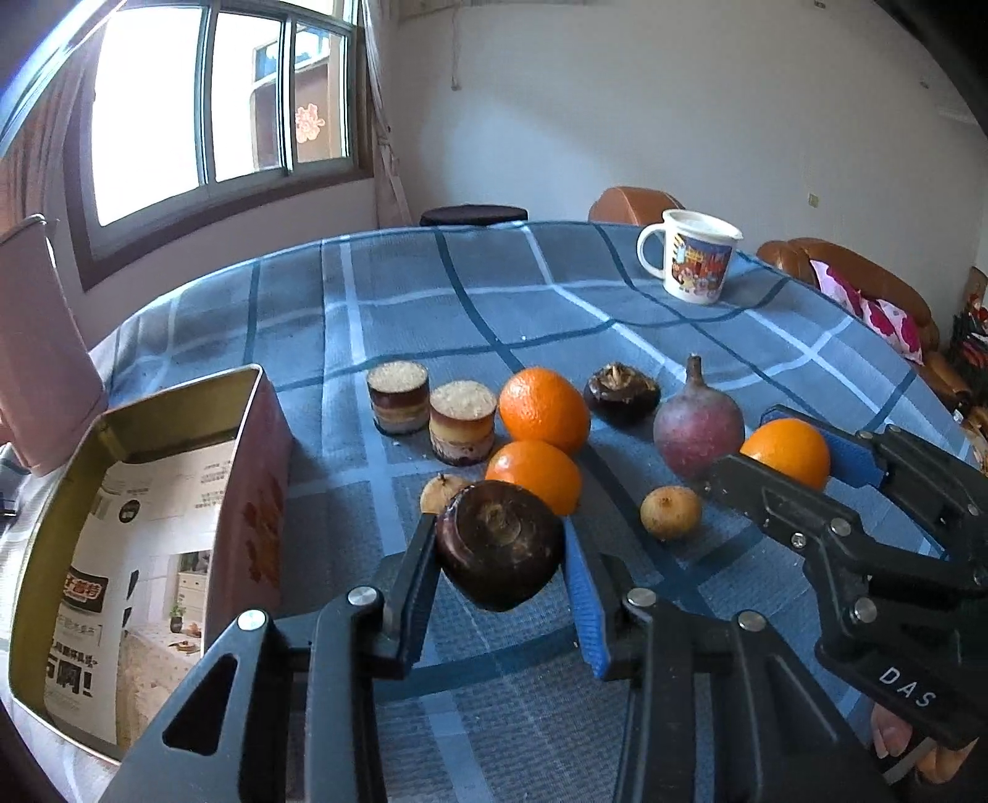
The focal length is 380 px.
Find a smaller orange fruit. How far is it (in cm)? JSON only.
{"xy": [536, 467], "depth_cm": 15.0}
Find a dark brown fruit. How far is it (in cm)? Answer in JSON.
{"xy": [499, 539], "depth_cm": 10.4}
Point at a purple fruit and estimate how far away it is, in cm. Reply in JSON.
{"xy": [698, 427], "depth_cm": 15.8}
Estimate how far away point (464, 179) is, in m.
2.139
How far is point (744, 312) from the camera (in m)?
0.361
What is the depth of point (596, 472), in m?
0.185
